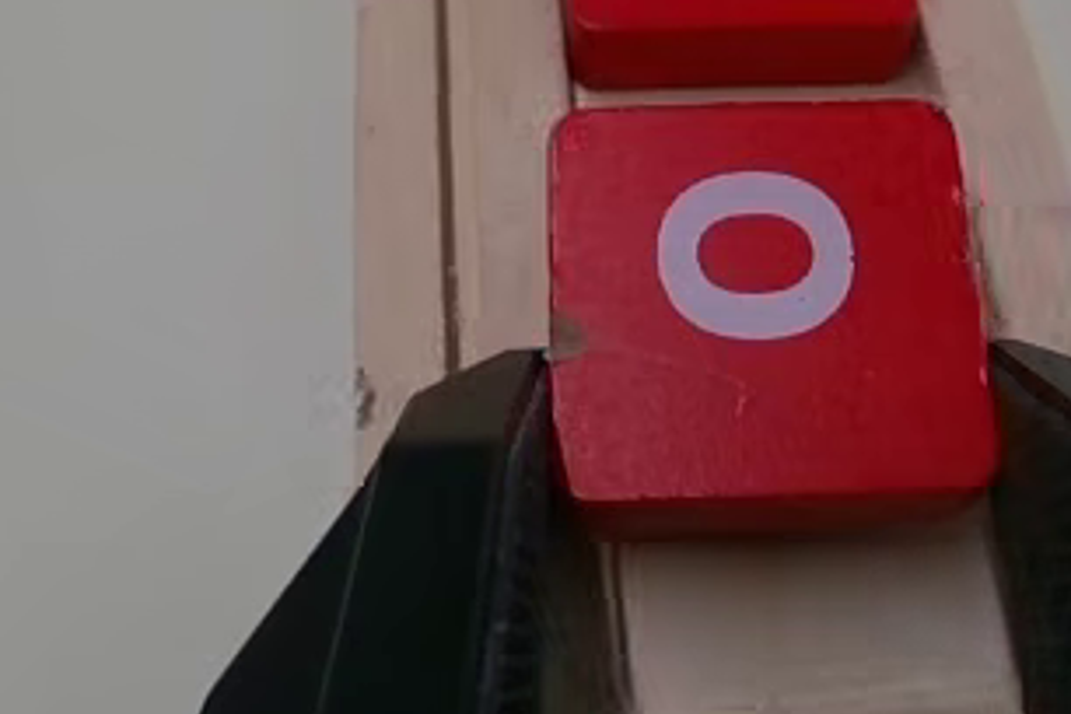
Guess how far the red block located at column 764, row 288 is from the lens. approximately 9.6 cm
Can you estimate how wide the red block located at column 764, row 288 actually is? approximately 2.9 cm
